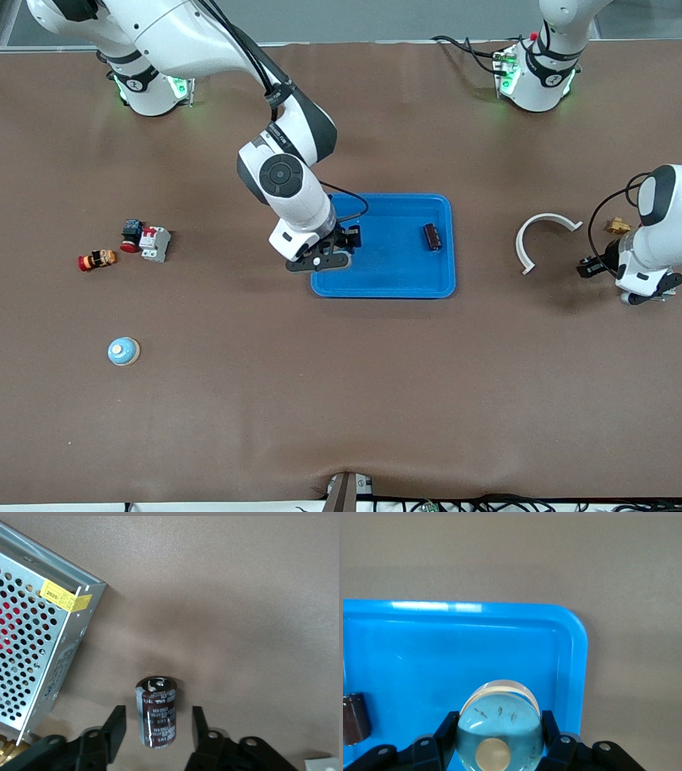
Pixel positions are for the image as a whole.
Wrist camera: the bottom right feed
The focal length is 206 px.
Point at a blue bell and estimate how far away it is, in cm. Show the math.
Location: (500, 728)
Opposite edges: (457, 725), (541, 725)
Apparent size = 541 - 457 = 84 px
Physical size ~ 5.3 cm
Distance from the camera = focal length * physical size / apparent size = 206 * 5.3 / 84 = 13.0 cm
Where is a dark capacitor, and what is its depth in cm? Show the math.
Location: (353, 718)
Opposite edges: (357, 693), (357, 743)
Apparent size = 743 - 693 = 50 px
Physical size ~ 6.6 cm
Distance from the camera = focal length * physical size / apparent size = 206 * 6.6 / 50 = 27.2 cm
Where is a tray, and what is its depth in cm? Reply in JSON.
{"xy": [423, 649], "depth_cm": 25.2}
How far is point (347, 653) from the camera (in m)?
0.27
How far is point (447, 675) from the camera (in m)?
0.25
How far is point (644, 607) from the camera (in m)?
0.20
